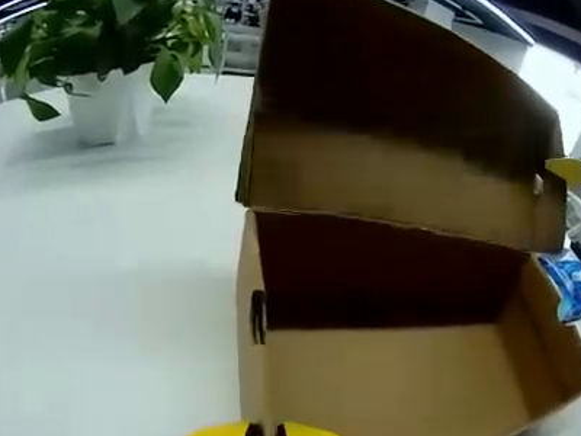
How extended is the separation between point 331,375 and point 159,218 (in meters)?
0.228

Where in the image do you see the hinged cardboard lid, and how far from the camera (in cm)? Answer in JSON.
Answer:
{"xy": [400, 106], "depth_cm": 21.0}

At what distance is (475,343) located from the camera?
21.8 cm

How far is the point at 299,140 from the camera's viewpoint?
19.3 centimetres

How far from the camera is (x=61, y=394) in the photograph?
13.8 centimetres

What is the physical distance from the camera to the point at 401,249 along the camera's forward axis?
0.676 feet

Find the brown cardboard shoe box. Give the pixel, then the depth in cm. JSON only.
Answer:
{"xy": [400, 368], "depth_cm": 19.1}

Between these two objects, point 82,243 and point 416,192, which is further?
point 82,243

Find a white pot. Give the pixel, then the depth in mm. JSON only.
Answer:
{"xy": [111, 109], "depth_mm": 379}

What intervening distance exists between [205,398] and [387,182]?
193mm

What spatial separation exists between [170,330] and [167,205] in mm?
158

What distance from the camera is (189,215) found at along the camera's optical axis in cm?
31.1

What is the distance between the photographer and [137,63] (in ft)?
1.128

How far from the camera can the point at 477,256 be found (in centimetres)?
22.3

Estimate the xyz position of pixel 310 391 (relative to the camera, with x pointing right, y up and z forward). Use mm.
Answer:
(14, -107, 168)

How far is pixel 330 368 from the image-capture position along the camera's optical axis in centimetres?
18.3

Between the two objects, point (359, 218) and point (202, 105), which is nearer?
point (359, 218)

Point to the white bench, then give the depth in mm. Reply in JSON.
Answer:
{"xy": [7, 310], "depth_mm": 171}

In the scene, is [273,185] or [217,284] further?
[217,284]

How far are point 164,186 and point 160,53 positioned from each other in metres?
0.171

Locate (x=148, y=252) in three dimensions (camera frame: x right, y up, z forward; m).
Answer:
(-0.130, -0.028, 0.260)
